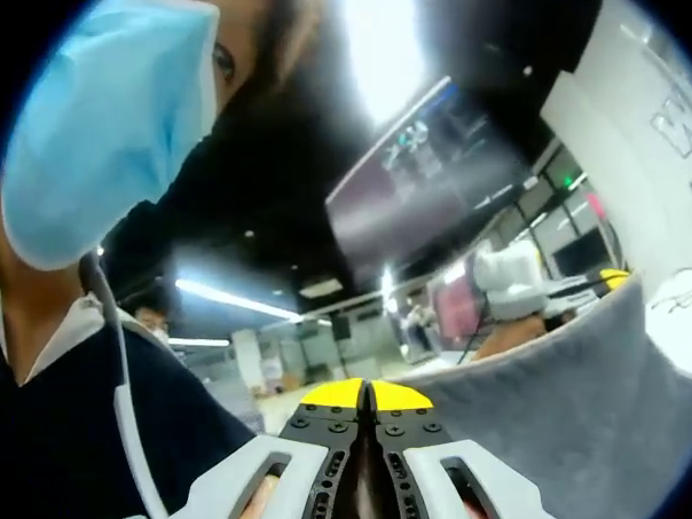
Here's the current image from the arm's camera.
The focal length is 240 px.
Need depth of the spot at pixel (x=348, y=132) from the camera.
[1] 4.4 meters
[2] 2.1 meters
-> [2] 2.1 meters
The spot at pixel (x=461, y=185) closer than 0.9 meters to the lens?
[1] Yes
[2] No
-> [1] Yes
Please tell me the depth of the spot at pixel (x=238, y=390) as seen from the camera.
[1] 1.8 meters
[2] 3.0 meters
[3] 5.0 meters
-> [1] 1.8 meters
Is the spot at pixel (x=220, y=215) at less than 5 meters from the camera?
[1] Yes
[2] No
-> [1] Yes
which one closer to camera, the spot at pixel (x=322, y=133) or the spot at pixel (x=492, y=177)?
[1] the spot at pixel (x=492, y=177)
[2] the spot at pixel (x=322, y=133)
-> [1] the spot at pixel (x=492, y=177)
